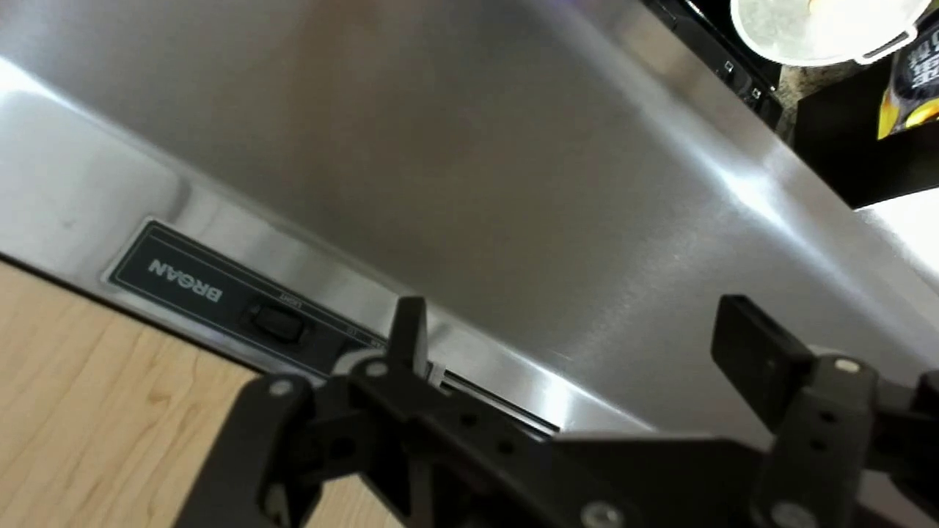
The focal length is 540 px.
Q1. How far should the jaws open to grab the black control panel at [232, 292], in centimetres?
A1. 3.0 centimetres.

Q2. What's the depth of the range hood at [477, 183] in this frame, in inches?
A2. 8.7 inches.

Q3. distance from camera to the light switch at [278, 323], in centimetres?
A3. 24.1 centimetres.

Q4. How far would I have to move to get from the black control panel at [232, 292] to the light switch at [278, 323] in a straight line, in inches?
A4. 0.9 inches.

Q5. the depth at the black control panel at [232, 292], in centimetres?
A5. 23.6 centimetres.

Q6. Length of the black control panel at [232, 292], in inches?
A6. 4.0 inches.

